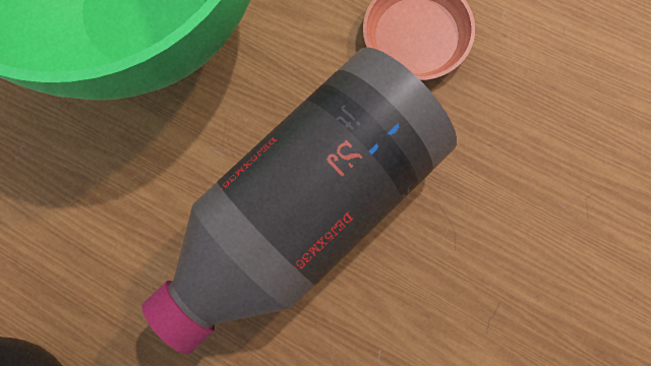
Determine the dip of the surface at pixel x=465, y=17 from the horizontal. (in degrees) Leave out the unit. 57
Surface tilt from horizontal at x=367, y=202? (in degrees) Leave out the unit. 48
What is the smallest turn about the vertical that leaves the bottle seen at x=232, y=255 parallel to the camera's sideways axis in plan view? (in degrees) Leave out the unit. 44
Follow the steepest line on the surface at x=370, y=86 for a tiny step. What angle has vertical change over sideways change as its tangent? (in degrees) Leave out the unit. 16
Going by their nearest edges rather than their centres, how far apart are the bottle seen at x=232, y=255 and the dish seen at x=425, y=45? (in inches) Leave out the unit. 0.5
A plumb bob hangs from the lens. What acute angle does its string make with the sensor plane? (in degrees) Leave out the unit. 79
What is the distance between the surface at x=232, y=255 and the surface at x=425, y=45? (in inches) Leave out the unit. 6.1
